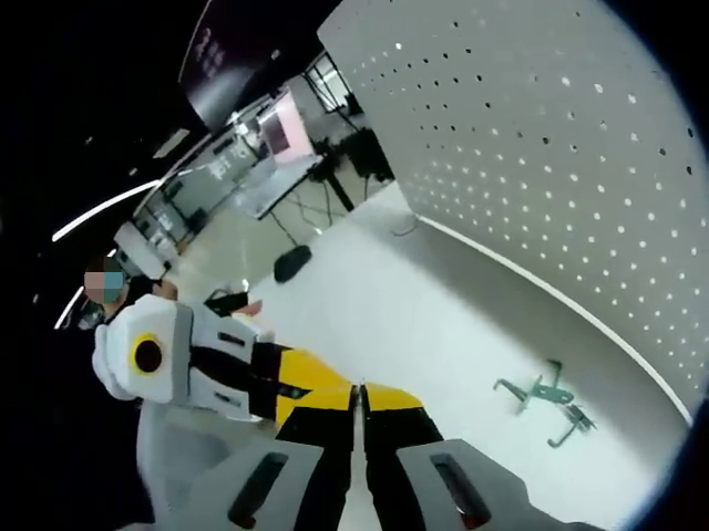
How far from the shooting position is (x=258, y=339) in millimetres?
139

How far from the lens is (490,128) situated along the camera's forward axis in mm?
155

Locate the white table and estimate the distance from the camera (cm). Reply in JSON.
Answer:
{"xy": [421, 320], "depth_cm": 28.0}

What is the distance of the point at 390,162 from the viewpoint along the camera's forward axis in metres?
0.353

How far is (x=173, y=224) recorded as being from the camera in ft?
13.266

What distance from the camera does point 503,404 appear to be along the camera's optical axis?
6.62 inches

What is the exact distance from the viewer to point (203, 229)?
4370mm

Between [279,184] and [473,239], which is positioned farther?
[279,184]

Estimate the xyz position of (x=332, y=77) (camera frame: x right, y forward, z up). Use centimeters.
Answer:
(-49.0, 335.8, 379.4)

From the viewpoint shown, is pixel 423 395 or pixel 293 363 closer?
pixel 293 363

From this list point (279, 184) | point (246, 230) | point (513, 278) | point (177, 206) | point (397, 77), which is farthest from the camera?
point (177, 206)

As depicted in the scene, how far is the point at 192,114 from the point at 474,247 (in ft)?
17.477

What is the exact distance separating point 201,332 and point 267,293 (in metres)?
0.348

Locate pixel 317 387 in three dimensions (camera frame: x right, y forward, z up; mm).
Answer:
(-24, 125, -67)

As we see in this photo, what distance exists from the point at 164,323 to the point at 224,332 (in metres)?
0.045

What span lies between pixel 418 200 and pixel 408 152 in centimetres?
9.7

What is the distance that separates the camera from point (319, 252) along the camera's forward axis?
0.490 meters

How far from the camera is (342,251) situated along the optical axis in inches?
17.89
